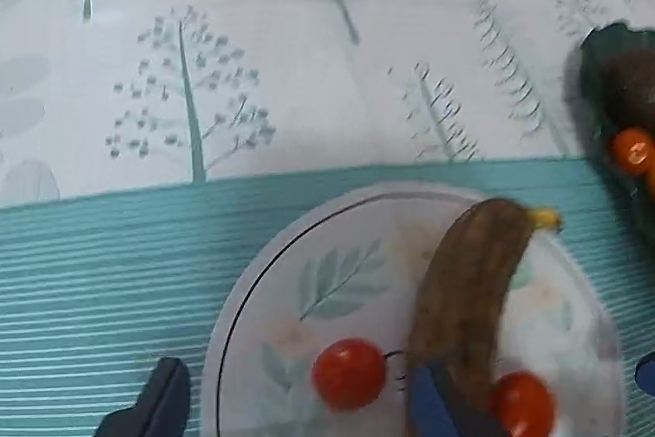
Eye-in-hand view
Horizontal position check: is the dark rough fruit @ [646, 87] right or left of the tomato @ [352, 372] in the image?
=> Right.
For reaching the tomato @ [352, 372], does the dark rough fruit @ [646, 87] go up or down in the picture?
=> Down.
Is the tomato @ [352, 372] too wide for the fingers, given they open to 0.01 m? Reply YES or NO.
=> YES.
